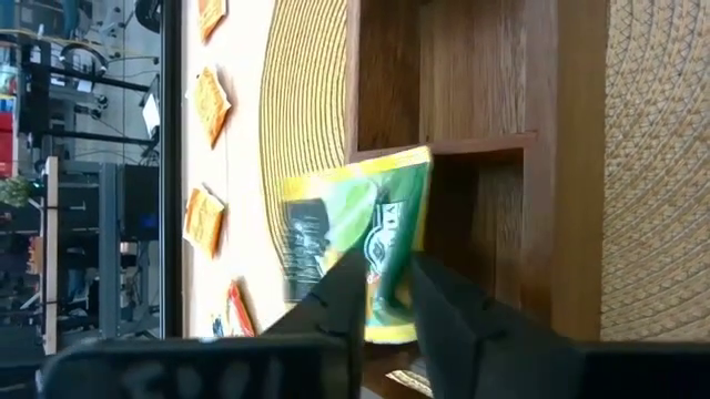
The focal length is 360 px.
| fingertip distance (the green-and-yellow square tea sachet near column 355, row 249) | 0.012 m. |
